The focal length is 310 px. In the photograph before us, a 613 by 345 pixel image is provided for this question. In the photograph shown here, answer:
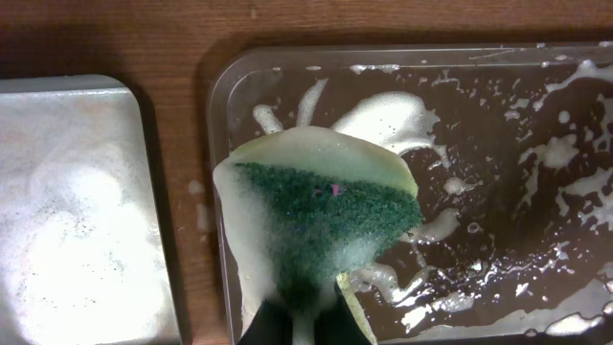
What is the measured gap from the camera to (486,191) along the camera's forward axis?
0.285 meters

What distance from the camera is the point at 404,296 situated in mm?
305

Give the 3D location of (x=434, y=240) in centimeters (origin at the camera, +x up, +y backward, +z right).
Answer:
(-6.3, -29.3, 12.0)

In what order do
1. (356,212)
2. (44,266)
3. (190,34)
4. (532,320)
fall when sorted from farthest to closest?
1. (532,320)
2. (44,266)
3. (190,34)
4. (356,212)

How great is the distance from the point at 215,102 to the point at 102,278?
0.190m

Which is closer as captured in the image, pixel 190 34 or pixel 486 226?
pixel 190 34

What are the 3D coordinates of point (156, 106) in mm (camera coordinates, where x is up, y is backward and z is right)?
(54, -251, -122)

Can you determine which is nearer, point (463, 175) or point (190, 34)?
point (190, 34)

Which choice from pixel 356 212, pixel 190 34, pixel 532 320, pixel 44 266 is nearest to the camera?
pixel 356 212

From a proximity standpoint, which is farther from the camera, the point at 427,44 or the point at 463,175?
the point at 463,175

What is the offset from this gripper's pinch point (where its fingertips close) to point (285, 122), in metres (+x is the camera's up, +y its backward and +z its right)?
(0.076, -0.163, -0.017)

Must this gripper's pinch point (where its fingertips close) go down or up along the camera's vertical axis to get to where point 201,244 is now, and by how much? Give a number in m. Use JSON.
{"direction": "down", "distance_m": 0.031}

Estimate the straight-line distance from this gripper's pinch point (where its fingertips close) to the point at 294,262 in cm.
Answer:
2.0

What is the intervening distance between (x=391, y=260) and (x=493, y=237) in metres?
0.102

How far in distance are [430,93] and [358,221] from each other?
0.216 meters

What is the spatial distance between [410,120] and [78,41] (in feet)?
0.890

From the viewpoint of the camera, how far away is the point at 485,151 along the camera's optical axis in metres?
0.276

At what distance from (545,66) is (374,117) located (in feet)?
0.500

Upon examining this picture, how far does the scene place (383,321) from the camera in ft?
1.019

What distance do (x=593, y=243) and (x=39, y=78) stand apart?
0.517m

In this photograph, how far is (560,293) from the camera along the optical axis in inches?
12.51

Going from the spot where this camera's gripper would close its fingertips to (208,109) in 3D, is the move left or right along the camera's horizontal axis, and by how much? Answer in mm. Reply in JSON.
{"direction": "left", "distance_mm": 78}

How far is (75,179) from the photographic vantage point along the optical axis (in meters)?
0.256

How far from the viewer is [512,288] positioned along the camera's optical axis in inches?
12.30

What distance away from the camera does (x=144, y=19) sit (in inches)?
9.29

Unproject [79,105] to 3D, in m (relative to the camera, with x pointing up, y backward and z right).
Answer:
(0.053, -0.242, -0.180)

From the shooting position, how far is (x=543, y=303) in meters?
0.319
